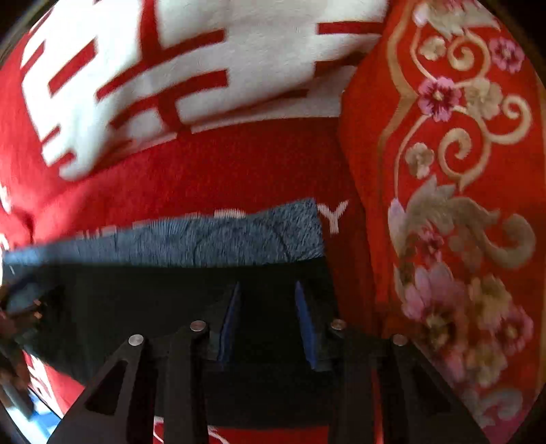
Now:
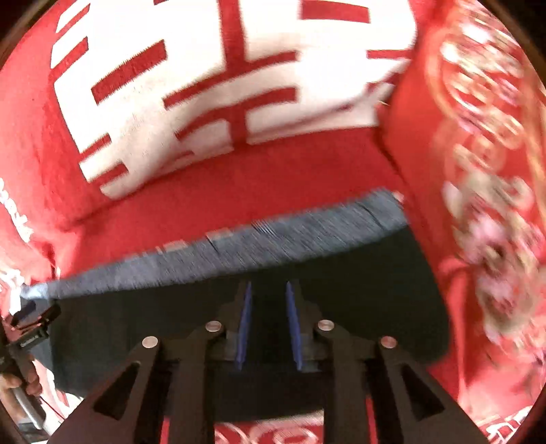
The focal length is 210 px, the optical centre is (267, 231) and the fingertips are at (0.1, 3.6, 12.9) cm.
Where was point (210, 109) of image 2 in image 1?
[136, 99]
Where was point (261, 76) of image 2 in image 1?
[181, 63]
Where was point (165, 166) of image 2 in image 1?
[109, 153]
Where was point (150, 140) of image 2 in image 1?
[90, 130]
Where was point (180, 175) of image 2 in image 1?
[125, 162]
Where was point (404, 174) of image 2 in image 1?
[353, 177]
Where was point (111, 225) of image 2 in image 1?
[69, 205]
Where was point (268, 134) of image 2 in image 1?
[208, 122]
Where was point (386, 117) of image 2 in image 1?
[345, 107]
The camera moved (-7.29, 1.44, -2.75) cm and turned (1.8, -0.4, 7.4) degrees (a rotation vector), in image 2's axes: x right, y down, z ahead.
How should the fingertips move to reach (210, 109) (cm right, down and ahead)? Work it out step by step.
Same point in image 1: (136, 99)
Lens distortion: too large to triangulate
Estimated depth ~ 15.6 cm
Right of the camera ~ -4.9 cm
Down from the camera ~ -10.6 cm
From the fingertips = (right, down, depth) - fingertips = (-4.9, -10.6, 15.6) - (0.1, 3.6, 12.9) = (-5.0, -14.2, 2.7) cm
Between the fingers? no
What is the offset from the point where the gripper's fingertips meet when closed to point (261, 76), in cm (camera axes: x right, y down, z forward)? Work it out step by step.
Same point in image 1: (181, 63)
Lens distortion: too large to triangulate
Estimated depth ~ 13.7 cm
Right of the camera ~ -0.4 cm
Down from the camera ~ -12.6 cm
From the fingertips = (right, down, depth) - fingertips = (-0.4, -12.6, 13.7) - (0.1, 3.6, 12.9) = (-0.5, -16.2, 0.8) cm
Between the fingers? no
